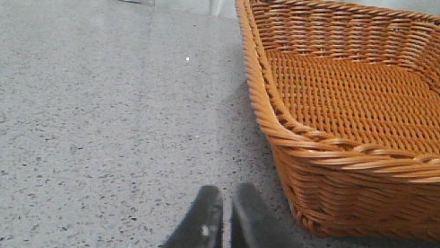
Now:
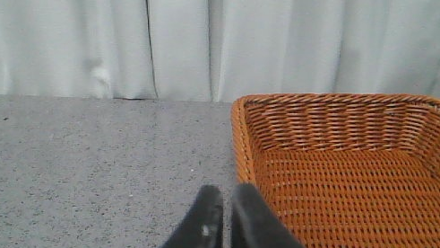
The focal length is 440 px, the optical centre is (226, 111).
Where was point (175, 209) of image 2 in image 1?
[168, 85]
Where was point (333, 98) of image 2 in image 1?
[340, 5]
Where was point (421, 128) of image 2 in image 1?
[424, 46]
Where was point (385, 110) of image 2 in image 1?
[390, 25]
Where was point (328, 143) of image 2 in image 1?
[328, 51]
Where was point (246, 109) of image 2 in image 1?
[251, 4]
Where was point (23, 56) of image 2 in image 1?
out of view
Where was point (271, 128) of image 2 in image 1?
[272, 30]
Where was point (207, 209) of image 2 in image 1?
on the gripper
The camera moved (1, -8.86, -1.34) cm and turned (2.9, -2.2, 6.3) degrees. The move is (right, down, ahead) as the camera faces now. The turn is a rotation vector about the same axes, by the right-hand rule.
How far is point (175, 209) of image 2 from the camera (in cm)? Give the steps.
Same point in image 1: (168, 85)
Lens distortion: small
Without the rotation = (168, 85) rotated by (-2.9, 2.2, -6.3) degrees = (184, 113)
Disparity in y = 113 - 209 = -96 px
Pixels from centre = 113 - 111 = 2 px
Depth = (focal length * move down - pixels from centre * move ahead) / disparity = (440 * (-8.86) - 2 * (-1.34)) / (-96) = (-3898.4 - (-2.68)) / (-96) = -3895.72 / (-96) = 40.6 cm
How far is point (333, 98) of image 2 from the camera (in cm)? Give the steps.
Same point in image 1: (340, 5)
Lens distortion: small
Without the rotation = (340, 5) rotated by (-2.9, 2.2, -6.3) degrees = (346, 15)
Disparity in y = 15 - 98 = -83 px
Pixels from centre = 15 - 111 = -96 px
Depth = (focal length * move down - pixels from centre * move ahead) / disparity = (440 * (-8.86) - (-96) * (-1.34)) / (-83) = (-3898.4 - 128.64) / (-83) = -4027.04 / (-83) = 48.5 cm
